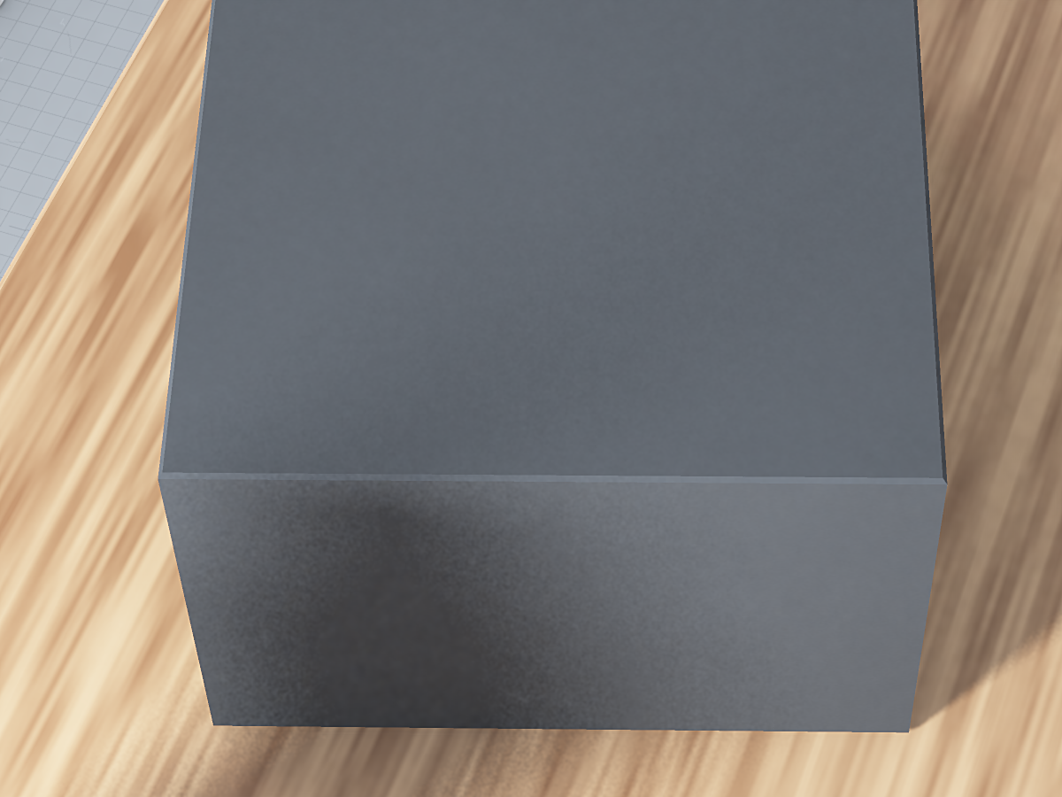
Please report the distance between the lens and the point at <731, 249>.
Answer: The depth is 55.1cm.
How far is the point at <787, 189> from where the picture was taken?
Answer: 55.9cm from the camera.
What's the z-distance of the box at <558, 366> from the camera?
Answer: 53.8cm.
